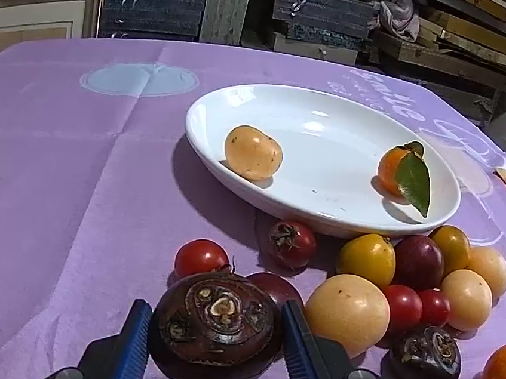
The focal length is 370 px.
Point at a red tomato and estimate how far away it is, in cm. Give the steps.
Pixel: (196, 257)
Endpoints: (174, 261), (225, 251)
Size in pixels = √((225 - 174)² + (261 - 251)²) = 52 px
Real size ≈ 2.8 cm
Depth = focal length × real size / size in pixels = 370 × 2.8 / 52 = 19.9 cm
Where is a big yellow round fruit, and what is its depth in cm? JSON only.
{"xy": [369, 255], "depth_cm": 20.2}
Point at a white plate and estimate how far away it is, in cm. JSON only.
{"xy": [333, 141], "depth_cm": 37.5}
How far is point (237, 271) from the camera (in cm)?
22.5
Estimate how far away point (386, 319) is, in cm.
16.7
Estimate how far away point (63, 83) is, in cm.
44.5
